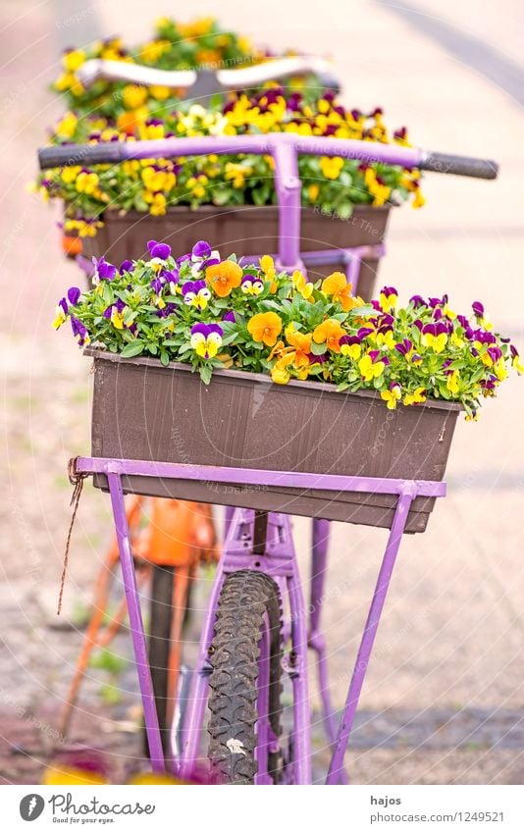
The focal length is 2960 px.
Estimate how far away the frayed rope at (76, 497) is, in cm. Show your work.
Edge pixels: (74, 457), (61, 613)
Physical span ≈ 24.0 cm
Apparent span = √((74 - 61)² + (613 - 457)²) = 157 px
Depth = focal length × physical span / apparent span = 2960 × 24.0 / 157 = 452.5 cm
